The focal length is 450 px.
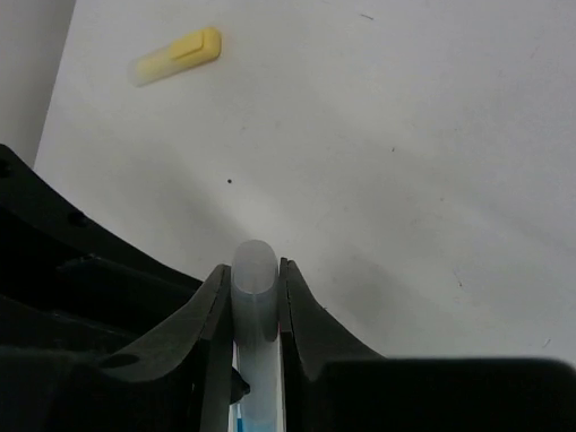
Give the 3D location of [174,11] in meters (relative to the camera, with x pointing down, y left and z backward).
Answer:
(-0.177, 0.098, -0.381)

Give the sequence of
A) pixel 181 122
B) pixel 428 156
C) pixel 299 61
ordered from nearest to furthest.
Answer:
pixel 428 156, pixel 299 61, pixel 181 122

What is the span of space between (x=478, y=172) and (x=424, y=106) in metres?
0.045

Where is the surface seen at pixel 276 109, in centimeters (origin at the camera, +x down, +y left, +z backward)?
(-7.3, 0.8, -30.4)

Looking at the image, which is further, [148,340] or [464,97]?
[464,97]

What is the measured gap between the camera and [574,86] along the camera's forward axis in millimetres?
195

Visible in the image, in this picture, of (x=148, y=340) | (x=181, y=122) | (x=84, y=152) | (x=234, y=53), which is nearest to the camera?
(x=148, y=340)

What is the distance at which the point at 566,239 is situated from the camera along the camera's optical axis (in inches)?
7.72

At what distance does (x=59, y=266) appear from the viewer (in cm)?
16.2

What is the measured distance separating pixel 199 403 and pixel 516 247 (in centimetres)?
18.4

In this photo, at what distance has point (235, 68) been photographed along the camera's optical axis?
330 millimetres

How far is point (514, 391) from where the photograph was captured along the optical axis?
0.032 metres

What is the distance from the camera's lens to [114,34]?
17.54 inches

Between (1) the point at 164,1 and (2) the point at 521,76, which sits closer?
(2) the point at 521,76

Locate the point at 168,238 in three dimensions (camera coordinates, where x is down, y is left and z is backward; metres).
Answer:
(0.019, 0.103, -0.382)

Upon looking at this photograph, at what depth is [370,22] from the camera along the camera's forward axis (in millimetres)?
259

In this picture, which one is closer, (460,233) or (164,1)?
(460,233)

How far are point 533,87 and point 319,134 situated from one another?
0.120 m

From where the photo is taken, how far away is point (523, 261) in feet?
0.678

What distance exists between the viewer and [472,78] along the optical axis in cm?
22.2

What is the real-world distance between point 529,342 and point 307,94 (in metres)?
0.186

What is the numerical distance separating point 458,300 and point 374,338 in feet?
0.179

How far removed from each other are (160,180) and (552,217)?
0.985 feet
